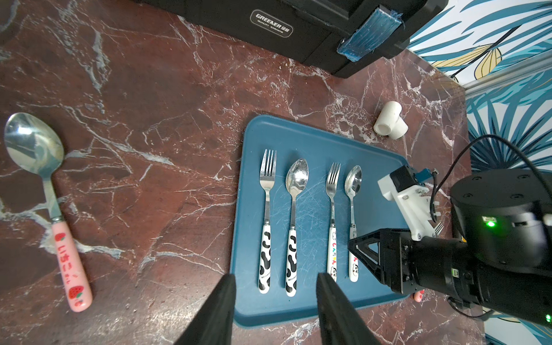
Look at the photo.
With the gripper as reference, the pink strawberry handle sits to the left.
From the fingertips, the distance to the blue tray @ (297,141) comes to 24.3 cm.
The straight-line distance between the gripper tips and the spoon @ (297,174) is 19.7 cm.
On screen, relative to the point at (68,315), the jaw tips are higher.
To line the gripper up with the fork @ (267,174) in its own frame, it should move 1.2 cm to the left and 4.2 cm down.
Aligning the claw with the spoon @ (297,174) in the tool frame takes 3.3 cm to the right and 4.3 cm down.
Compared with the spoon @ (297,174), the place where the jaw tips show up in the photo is lower.
